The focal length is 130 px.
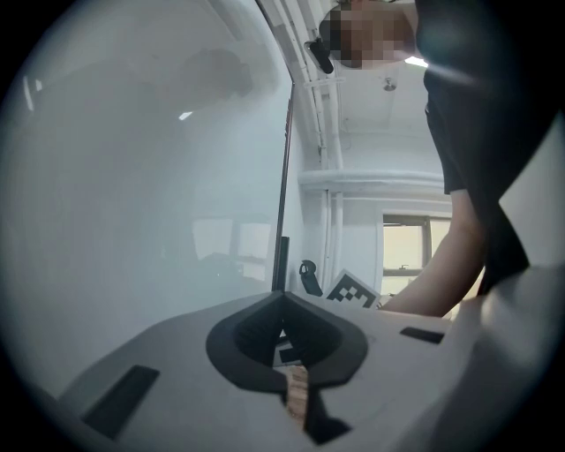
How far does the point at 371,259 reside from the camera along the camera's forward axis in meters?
1.584

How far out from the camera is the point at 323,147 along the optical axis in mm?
1817

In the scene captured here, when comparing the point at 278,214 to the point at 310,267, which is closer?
the point at 278,214

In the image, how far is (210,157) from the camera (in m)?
0.108

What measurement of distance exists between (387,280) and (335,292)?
2.178 meters

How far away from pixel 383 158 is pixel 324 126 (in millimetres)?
1028

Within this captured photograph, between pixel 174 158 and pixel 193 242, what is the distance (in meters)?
0.069

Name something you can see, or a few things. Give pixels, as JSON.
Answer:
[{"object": "whiteboard", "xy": [133, 177]}]

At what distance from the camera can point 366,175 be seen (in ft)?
4.364

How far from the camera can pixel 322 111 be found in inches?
50.06

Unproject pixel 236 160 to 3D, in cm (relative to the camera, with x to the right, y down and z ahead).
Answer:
(-5.3, -7.7, 14.0)

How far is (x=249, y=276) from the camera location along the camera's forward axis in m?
0.173

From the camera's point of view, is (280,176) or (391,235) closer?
(280,176)

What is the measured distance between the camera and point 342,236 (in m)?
1.646

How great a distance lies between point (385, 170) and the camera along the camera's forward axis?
4.099 ft

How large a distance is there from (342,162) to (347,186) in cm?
31.0

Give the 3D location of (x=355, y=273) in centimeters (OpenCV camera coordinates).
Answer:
(98.3, 62.1, 160.1)

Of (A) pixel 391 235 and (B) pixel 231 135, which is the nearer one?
(B) pixel 231 135
